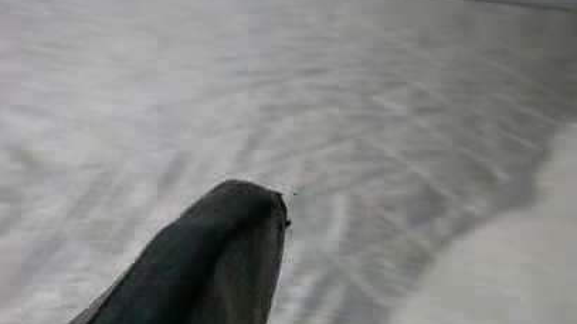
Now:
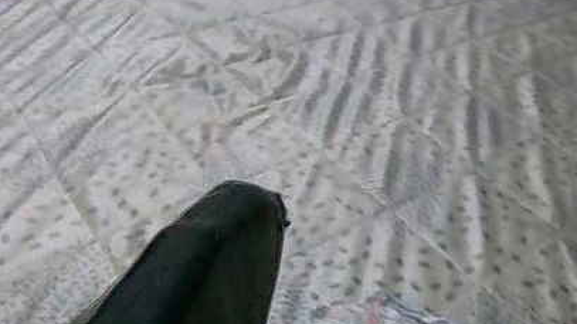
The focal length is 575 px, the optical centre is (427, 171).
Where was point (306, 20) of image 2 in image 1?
[66, 149]
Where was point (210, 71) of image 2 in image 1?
out of view
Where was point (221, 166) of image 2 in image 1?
out of view
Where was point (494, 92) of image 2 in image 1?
hidden
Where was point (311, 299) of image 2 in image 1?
out of view
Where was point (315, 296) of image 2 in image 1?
out of view
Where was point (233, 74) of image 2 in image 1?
out of view
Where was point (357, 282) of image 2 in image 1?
out of view
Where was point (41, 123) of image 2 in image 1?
out of view
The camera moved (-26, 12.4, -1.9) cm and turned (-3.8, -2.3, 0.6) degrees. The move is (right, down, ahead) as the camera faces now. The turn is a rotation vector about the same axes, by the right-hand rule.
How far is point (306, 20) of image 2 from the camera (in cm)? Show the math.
In image 1: (66, 149)
Lens distortion: small
With the camera's turn undone = (66, 149) rotated by (3.8, 2.3, -0.6) degrees = (95, 115)
Disparity in x = 95 - 306 = -211 px
Pixels from centre = 95 - 427 = -332 px
Depth = (focal length * move right - pixels from centre * move ahead) / disparity = (575 * (-26) - (-332) * (-1.9)) / (-211) = (-14950 - 630.8) / (-211) = -15580.8 / (-211) = 73.8 cm
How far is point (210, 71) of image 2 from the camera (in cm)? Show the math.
In image 1: out of view, so can't triangulate
Estimated depth ~ 61.8 cm
